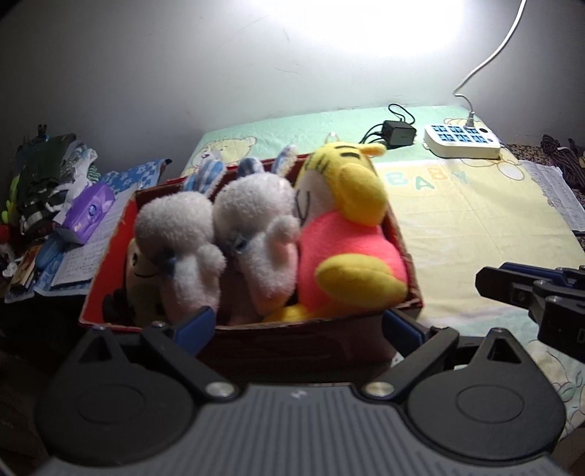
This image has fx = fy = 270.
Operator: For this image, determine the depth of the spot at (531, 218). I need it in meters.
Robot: About 0.34 meters
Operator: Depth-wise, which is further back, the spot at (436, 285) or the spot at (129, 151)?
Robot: The spot at (129, 151)
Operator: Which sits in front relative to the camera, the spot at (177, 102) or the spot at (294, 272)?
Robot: The spot at (294, 272)
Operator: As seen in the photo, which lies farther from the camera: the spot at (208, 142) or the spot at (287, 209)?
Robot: The spot at (208, 142)
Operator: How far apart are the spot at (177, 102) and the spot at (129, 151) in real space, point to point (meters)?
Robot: About 0.24 meters
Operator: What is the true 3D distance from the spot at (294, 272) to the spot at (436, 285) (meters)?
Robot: About 0.20 meters
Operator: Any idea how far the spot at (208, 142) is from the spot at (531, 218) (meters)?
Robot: About 0.73 meters
